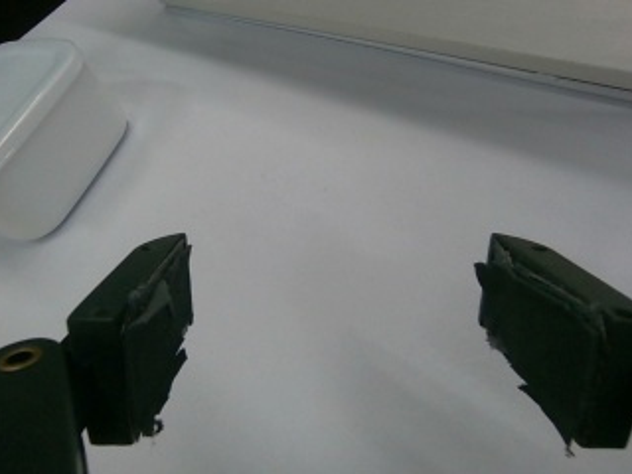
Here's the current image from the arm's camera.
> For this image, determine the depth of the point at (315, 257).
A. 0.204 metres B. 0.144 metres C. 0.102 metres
A
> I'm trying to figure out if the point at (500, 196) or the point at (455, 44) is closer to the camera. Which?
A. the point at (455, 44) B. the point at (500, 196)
B
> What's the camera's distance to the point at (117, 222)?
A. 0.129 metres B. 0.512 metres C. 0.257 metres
C
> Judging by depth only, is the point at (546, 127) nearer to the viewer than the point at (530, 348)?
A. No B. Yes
A
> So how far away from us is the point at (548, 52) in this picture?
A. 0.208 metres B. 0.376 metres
A
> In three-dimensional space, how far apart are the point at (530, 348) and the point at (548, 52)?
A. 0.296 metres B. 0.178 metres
B
